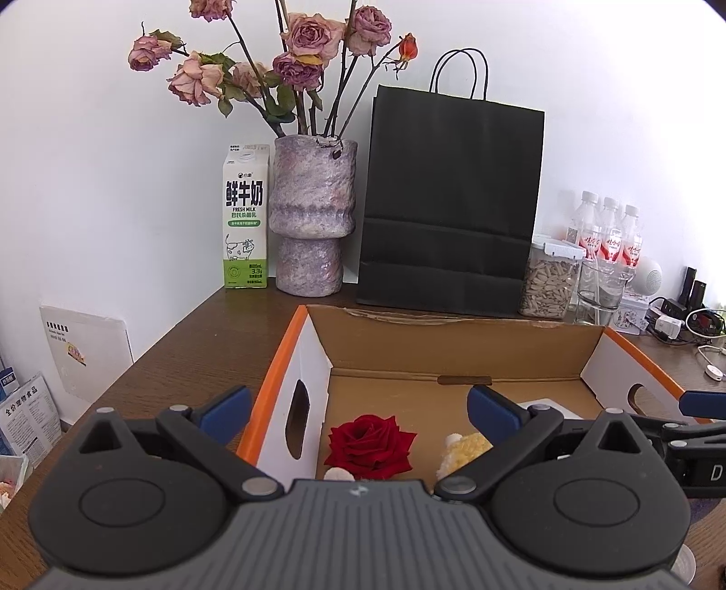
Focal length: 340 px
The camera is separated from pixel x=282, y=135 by 44.1 centimetres.
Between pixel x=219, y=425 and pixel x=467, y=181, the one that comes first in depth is pixel x=219, y=425.
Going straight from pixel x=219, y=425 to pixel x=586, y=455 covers 11.1 centimetres.
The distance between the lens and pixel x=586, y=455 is 6.1 centimetres.
